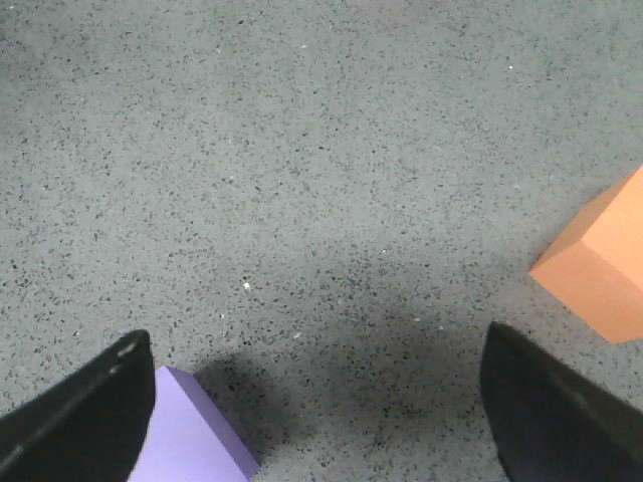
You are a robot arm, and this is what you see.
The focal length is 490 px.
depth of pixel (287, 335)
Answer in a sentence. Relative to the camera, pixel (287, 335) sits at a depth of 28 cm.
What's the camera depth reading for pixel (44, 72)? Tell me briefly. Pixel (44, 72) has a depth from the camera of 33 cm.
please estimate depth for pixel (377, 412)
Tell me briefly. The depth at pixel (377, 412) is 27 cm.
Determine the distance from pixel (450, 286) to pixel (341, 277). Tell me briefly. The straight-line distance between pixel (450, 286) and pixel (341, 277) is 6 cm.
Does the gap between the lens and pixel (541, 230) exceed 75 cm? no
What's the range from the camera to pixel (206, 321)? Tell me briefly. Measured from the camera, pixel (206, 321) is 28 cm away.
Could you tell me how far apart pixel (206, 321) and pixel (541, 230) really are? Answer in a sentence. Measured point to point, pixel (206, 321) and pixel (541, 230) are 21 cm apart.
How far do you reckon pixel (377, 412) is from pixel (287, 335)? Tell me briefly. As the crow flies, pixel (377, 412) to pixel (287, 335) is 6 cm.
